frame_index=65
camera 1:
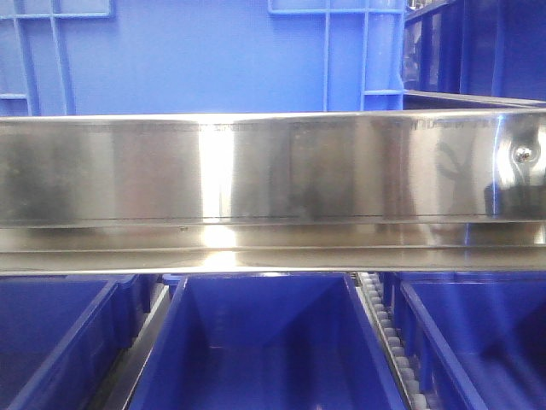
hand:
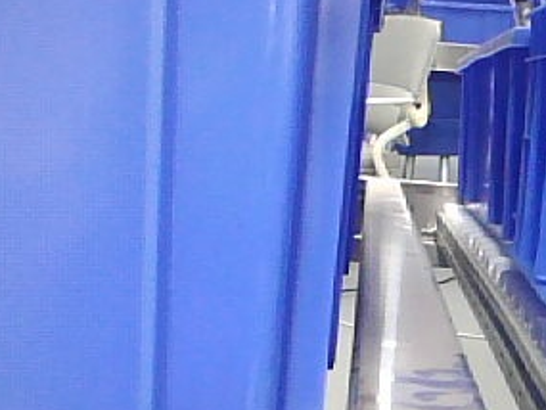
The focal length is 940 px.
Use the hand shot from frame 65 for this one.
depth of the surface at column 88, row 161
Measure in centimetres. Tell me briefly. That's 21.4 cm.
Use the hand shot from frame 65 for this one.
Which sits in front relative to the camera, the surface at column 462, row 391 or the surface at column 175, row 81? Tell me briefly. The surface at column 175, row 81.
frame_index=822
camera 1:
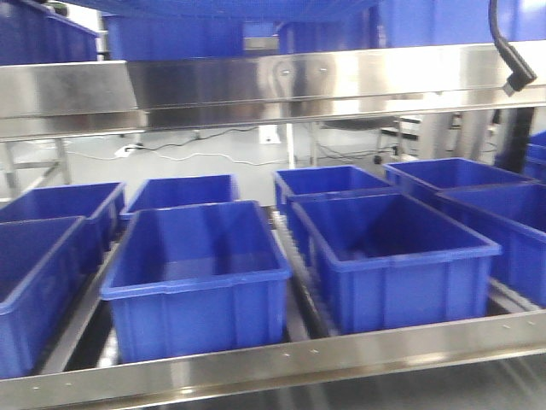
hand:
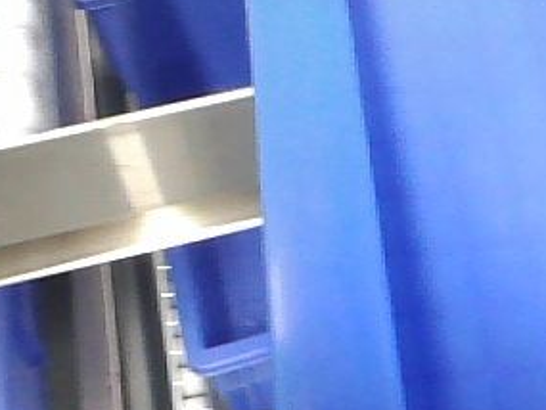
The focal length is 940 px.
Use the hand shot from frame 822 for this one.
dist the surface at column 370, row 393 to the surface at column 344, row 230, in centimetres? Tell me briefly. Just about 2.1 cm.
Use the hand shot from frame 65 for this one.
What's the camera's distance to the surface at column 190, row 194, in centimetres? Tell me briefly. About 21.5 cm.
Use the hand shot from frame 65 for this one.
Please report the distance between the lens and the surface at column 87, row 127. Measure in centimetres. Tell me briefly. Roughly 21.3 cm from the viewpoint.
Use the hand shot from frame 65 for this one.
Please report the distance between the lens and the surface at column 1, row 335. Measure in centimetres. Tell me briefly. About 22.2 cm from the camera.
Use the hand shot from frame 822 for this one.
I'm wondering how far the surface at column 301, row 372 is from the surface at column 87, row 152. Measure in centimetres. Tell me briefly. approx 30.3 cm
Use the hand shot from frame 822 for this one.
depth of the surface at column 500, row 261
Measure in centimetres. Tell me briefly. That's 28.9 cm.
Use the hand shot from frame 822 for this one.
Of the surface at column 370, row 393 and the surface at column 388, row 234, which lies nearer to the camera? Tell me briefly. The surface at column 370, row 393 is the nearer one.
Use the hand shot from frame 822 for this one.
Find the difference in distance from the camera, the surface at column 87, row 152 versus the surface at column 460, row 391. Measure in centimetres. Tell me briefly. Estimated 14.9 cm.
